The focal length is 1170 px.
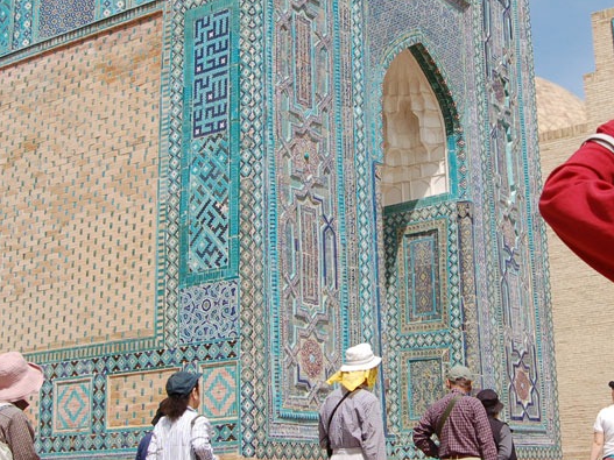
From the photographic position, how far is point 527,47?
14.1m

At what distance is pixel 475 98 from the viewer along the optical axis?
42.9 feet

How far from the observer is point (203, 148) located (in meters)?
9.76

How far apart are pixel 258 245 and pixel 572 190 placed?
7.61 metres

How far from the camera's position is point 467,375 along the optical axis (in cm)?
686

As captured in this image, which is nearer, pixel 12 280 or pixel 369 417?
pixel 369 417

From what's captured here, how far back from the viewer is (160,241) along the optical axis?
990 centimetres

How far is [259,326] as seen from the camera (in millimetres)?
9114

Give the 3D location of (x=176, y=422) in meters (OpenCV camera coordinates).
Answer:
(-0.63, 0.93, 5.83)

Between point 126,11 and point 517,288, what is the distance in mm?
5187

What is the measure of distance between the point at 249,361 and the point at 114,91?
328 cm

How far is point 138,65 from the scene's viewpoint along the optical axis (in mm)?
10787

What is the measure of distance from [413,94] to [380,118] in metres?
2.46

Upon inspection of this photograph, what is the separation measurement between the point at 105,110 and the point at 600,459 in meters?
5.76

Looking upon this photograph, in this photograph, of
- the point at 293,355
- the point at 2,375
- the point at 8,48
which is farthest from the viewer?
the point at 8,48

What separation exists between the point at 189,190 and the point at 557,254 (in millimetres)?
12129

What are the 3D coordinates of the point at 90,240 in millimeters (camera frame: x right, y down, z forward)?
(-1928, 87, 10720)

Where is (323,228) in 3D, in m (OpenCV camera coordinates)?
(0.14, -0.01, 9.93)

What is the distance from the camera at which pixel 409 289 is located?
42.2 feet

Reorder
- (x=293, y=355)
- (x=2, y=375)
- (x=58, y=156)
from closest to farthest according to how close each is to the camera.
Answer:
(x=2, y=375) → (x=293, y=355) → (x=58, y=156)

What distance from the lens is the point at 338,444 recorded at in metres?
6.09

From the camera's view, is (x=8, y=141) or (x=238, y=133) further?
(x=8, y=141)

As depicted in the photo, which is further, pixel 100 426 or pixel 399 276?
pixel 399 276
